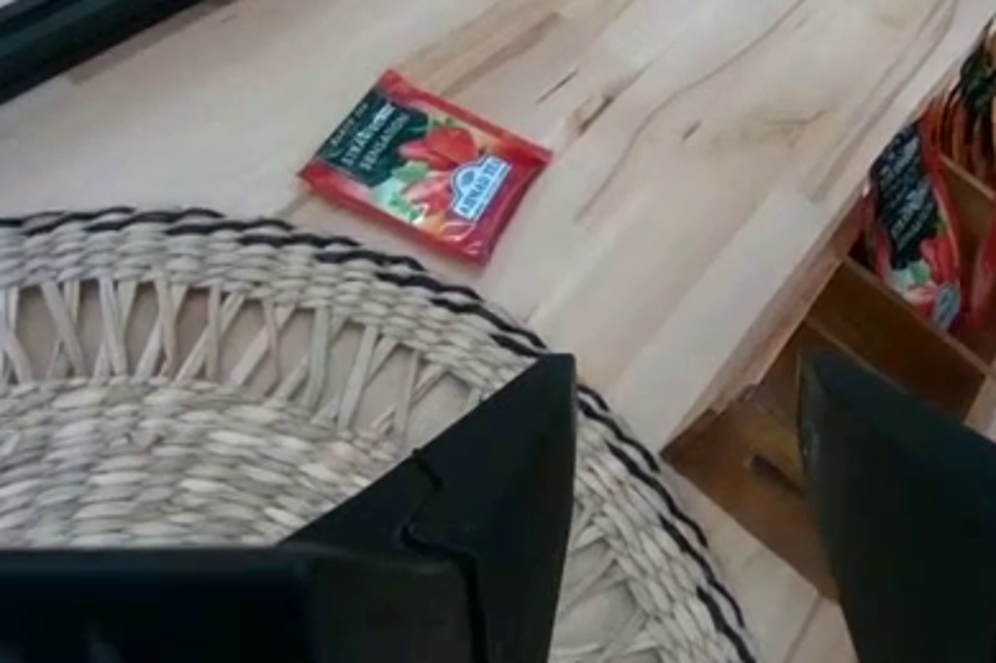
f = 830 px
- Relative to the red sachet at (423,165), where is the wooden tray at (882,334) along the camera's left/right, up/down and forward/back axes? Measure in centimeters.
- Right: 17.0 centimeters; down: 6.3 centimeters; back: 1.2 centimeters
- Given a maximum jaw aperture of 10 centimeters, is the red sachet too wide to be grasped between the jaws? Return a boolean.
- False
